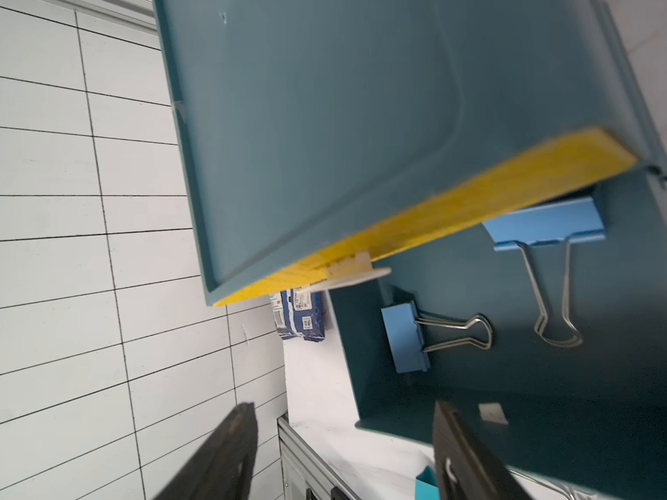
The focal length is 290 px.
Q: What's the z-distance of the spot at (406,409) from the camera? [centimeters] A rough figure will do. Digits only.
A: 21
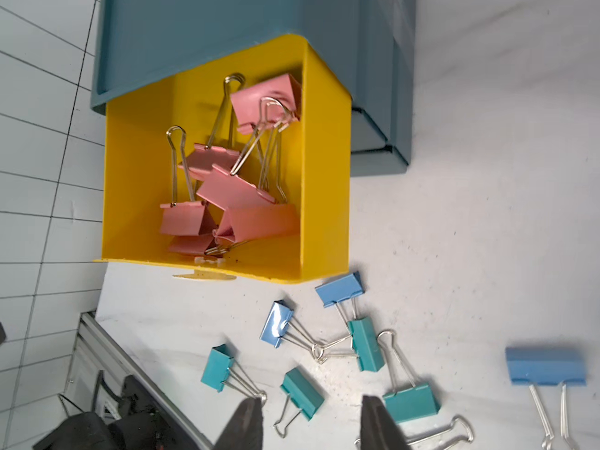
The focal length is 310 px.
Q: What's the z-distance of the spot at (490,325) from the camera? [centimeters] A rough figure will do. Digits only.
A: 27
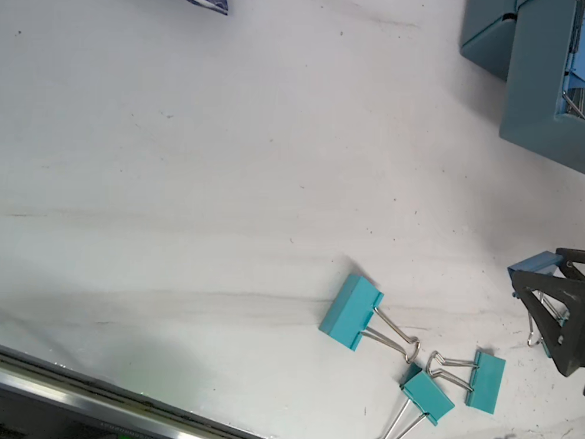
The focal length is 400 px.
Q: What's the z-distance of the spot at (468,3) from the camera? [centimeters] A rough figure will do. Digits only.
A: 37
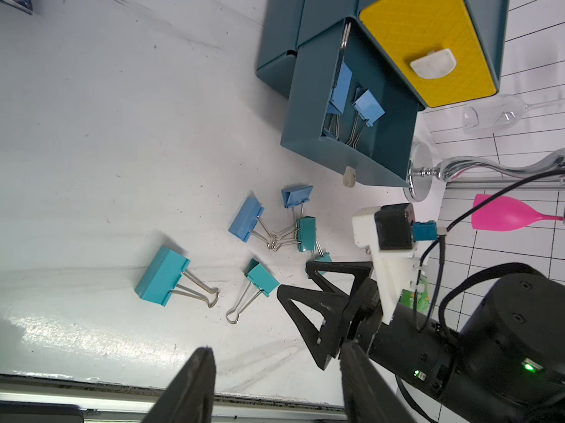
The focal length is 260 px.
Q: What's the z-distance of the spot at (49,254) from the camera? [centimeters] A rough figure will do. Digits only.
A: 21
